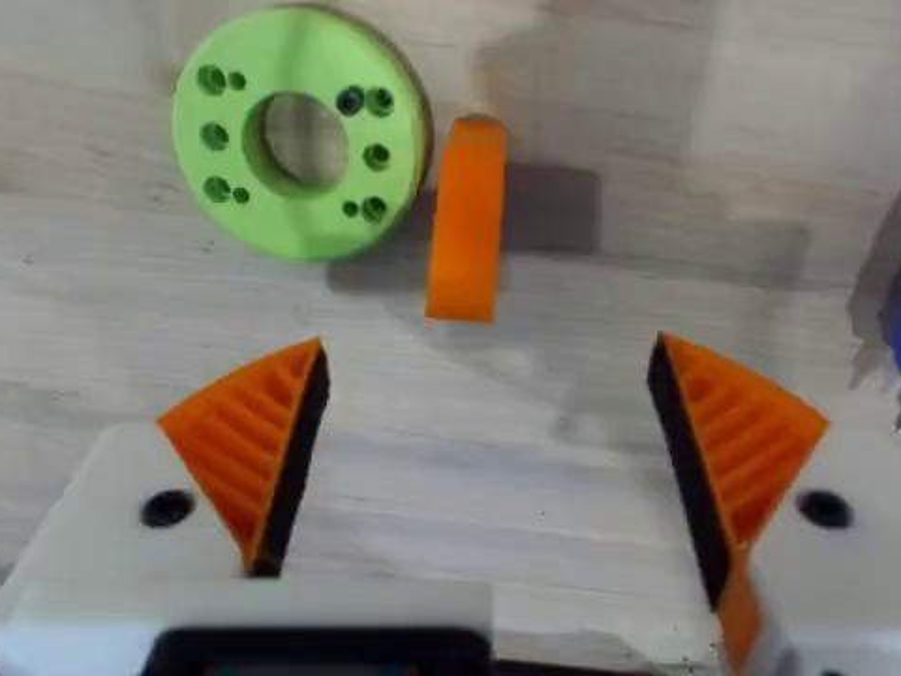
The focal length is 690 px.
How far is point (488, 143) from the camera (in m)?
0.226
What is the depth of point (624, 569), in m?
0.355
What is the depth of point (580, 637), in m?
0.380
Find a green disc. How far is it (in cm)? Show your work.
Position in the image: (295, 49)
Edges: (173, 133), (427, 133)
Apparent size = 427 − 173 = 254 px
Real size ≈ 8.9 cm
Distance = focal length × real size / apparent size = 690 × 8.9 / 254 = 24.2 cm
